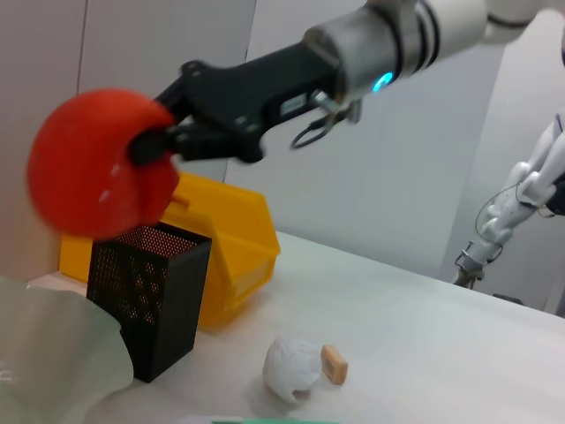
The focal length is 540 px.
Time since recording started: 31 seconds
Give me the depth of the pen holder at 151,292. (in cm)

42.0cm

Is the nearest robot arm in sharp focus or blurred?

Blurred

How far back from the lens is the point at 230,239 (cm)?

64.5cm

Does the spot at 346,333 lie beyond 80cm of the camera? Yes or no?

No

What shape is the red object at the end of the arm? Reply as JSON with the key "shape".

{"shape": "rounded"}

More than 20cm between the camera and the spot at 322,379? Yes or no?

Yes

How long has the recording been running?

31 seconds

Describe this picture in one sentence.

A robot arm holds a blurry red object above a white table with a black mesh container, a yellow bin, a crumpled white item and a small wooden block, while another robot arm stands in the background.

